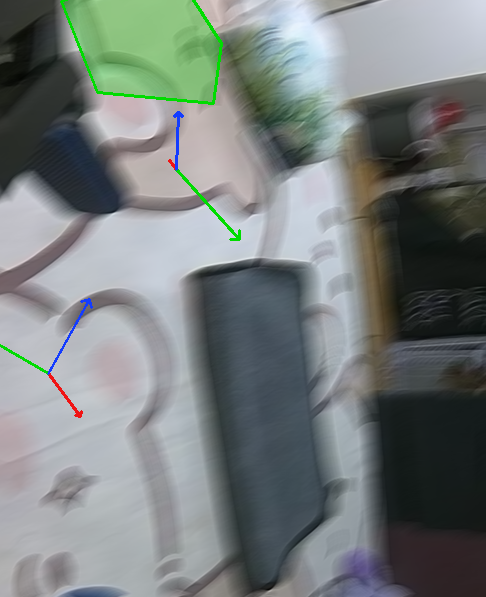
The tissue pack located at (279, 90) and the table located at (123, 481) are 0.40 metres apart.
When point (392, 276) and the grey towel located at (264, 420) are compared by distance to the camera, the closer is the grey towel located at (264, 420).
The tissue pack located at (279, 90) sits 0.55 metres from the camera.
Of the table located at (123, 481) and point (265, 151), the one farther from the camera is point (265, 151).
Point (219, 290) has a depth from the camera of 0.46 metres.
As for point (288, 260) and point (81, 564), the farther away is point (288, 260).
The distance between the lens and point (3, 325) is 0.32 metres.
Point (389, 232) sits 2.28 metres from the camera.
